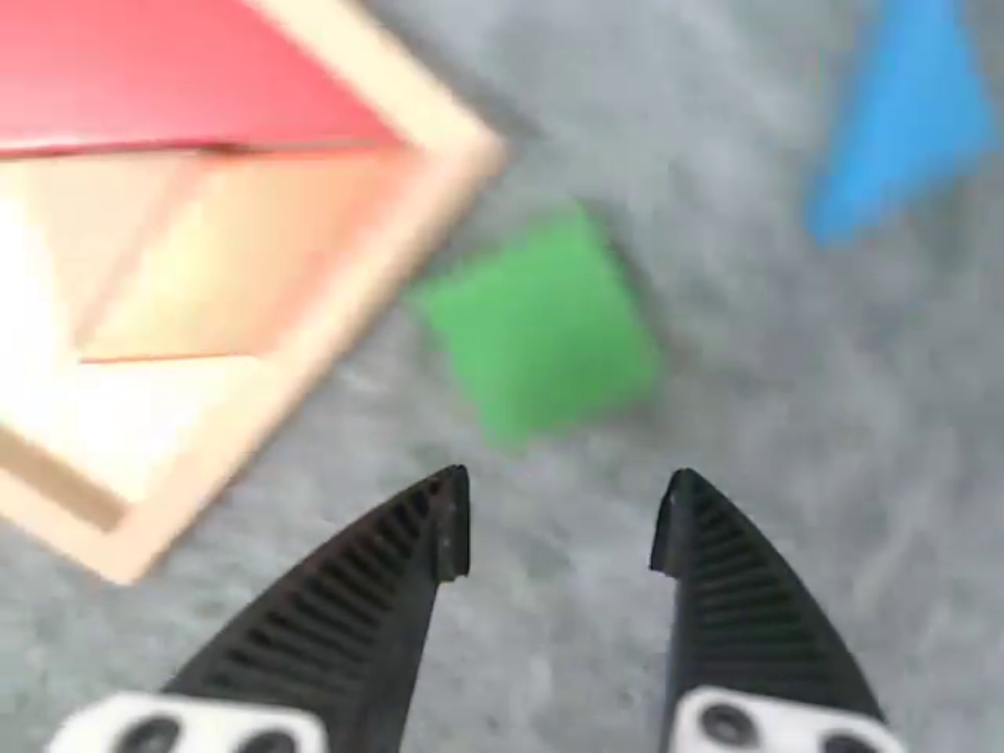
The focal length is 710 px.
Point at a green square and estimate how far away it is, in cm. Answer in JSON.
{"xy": [542, 322], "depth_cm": 13.2}
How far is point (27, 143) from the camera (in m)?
0.120
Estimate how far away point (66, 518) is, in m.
0.148
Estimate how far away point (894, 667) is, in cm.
17.4
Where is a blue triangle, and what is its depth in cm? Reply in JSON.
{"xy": [910, 118], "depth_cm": 12.2}
